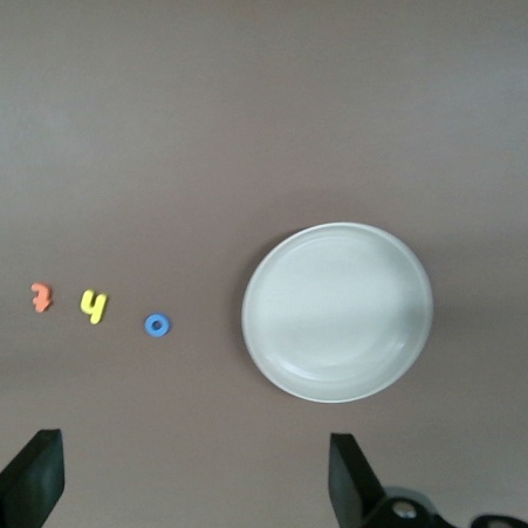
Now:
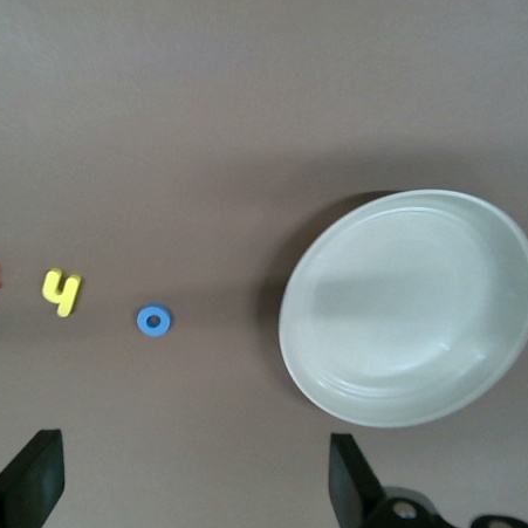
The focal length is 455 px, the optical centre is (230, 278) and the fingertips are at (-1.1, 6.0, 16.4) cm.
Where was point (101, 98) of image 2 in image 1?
[119, 177]
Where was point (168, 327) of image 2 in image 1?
[167, 329]
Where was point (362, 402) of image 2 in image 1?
[315, 385]
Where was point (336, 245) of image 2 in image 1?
[280, 265]
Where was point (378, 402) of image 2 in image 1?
[328, 384]
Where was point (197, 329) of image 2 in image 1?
[188, 330]
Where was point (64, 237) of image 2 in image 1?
[96, 267]
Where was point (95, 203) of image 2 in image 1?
[116, 243]
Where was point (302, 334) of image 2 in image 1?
[262, 332]
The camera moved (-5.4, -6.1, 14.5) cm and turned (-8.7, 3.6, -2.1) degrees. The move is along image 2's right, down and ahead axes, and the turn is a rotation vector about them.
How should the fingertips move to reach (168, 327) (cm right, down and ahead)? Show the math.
Match in image 1: (167, 329)
Lens distortion: small
With the camera's turn undone = (167, 329) rotated by (8.7, -3.6, 2.1) degrees = (137, 257)
Shift in y = 257 − 327 = -70 px
Pixels from centre = 257 − 278 = -21 px
Depth = (focal length × move down − pixels from centre × move ahead) ÷ shift = (455 × (-6.1) − (-21) × 14.5) ÷ (-70) = (-2775.5 − (-304.5)) ÷ (-70) = -2471 ÷ (-70) = 35.3 cm
Right of the camera = (x − centre x) × depth ÷ focal length = (168 − 230) × 35.3 ÷ 455 = -4.8 cm
Down from the camera = (y − centre y) × depth ÷ focal length = (327 − 278) × 35.3 ÷ 455 = 3.8 cm
Offset = (right, down, depth) − fingertips = (-4.8, 3.8, 35.3) − (-1.1, 6.0, 16.4) = (-3.7, -2.2, 18.9) cm
If I closed now, would that point be between the fingertips? no
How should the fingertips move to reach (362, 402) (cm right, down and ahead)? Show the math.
Match in image 1: (315, 385)
Lens distortion: small
With the camera's turn undone = (315, 385) rotated by (8.7, -3.6, 2.1) degrees = (281, 316)
Shift in y = 316 − 402 = -86 px
Pixels from centre = 316 − 278 = 38 px
Depth = (focal length × move down − pixels from centre × move ahead) ÷ shift = (455 × (-6.1) − 38 × 14.5) ÷ (-86) = (-2775.5 − 551) ÷ (-86) = -3326.5 ÷ (-86) = 38.7 cm
Right of the camera = (x − centre x) × depth ÷ focal length = (362 − 230) × 38.7 ÷ 455 = 11.2 cm
Down from the camera = (y − centre y) × depth ÷ focal length = (402 − 278) × 38.7 ÷ 455 = 10.5 cm
Offset = (right, down, depth) − fingertips = (11.2, 10.5, 38.7) − (-1.1, 6.0, 16.4) = (12.3, 4.5, 22.3) cm
If I closed now, would that point be between the fingertips? no
